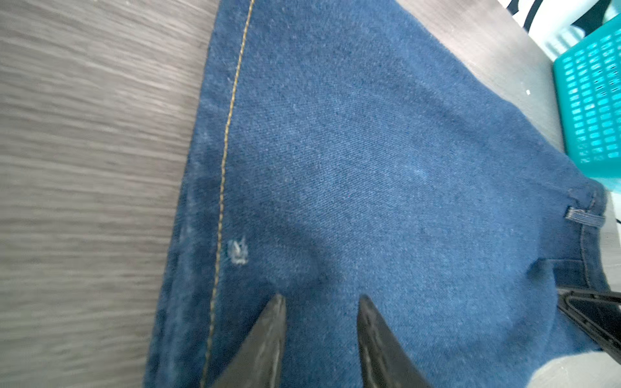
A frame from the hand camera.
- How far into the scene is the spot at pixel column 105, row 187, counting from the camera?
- 3.1in
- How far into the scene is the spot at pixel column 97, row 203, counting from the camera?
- 3.0in
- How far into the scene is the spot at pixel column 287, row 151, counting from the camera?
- 4.0in
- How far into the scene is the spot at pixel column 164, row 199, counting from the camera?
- 3.4in
